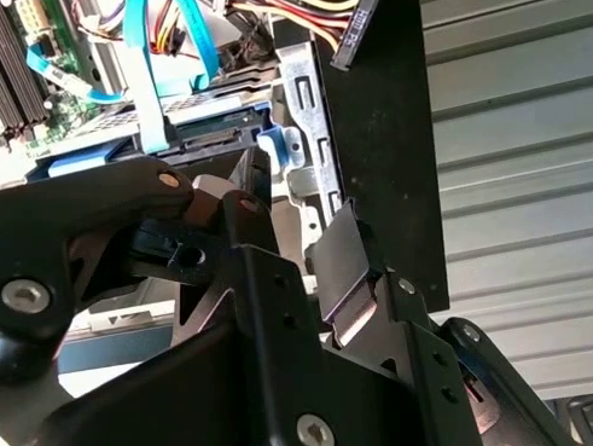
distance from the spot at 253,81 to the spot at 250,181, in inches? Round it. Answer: 5 inches
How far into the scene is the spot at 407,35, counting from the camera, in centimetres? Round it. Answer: 16 centimetres
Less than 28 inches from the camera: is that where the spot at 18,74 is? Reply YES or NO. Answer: YES
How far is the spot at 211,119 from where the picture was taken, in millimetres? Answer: 199 millimetres
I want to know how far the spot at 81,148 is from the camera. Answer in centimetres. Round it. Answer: 20 centimetres
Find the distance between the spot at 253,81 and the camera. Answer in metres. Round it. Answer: 0.24 metres
